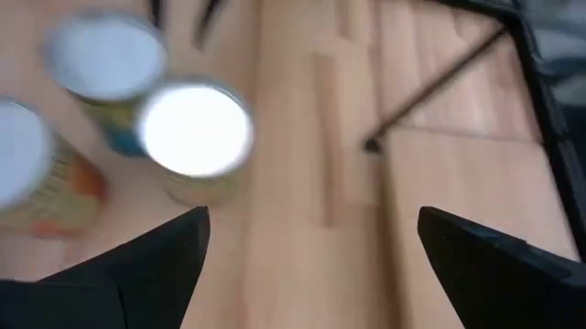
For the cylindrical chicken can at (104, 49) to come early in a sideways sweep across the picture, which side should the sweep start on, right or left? left
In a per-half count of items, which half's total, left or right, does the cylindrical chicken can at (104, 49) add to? left
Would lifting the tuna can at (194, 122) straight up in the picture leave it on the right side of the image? no
